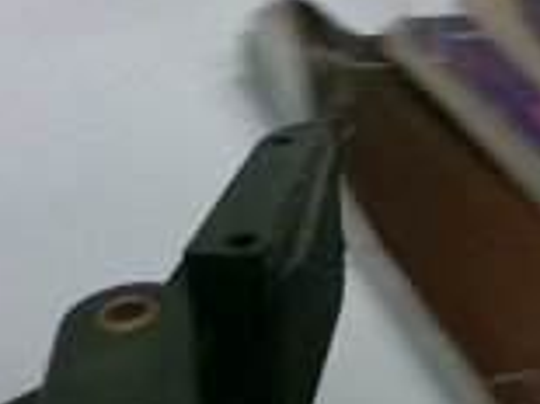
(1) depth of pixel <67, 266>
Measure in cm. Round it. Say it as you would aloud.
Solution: Nineteen centimetres
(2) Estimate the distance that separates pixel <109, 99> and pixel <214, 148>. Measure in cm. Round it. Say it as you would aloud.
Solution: Four centimetres
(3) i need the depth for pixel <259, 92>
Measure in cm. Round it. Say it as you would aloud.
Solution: Twenty-four centimetres
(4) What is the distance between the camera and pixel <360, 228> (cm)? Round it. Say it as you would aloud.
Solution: Nineteen centimetres
